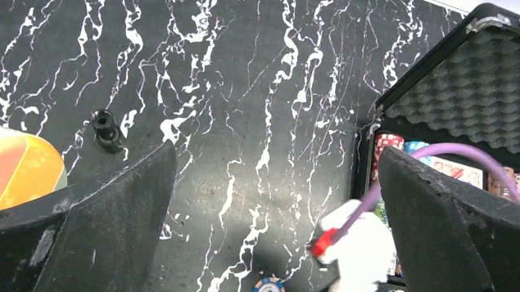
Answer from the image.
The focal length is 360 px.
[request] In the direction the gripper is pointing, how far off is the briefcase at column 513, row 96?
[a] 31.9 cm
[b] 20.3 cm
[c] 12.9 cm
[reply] b
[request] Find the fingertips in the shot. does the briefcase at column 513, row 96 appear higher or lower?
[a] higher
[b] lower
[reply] a
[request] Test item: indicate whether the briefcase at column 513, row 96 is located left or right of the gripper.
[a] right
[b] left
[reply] a
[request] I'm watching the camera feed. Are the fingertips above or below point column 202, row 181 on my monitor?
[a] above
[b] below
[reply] a
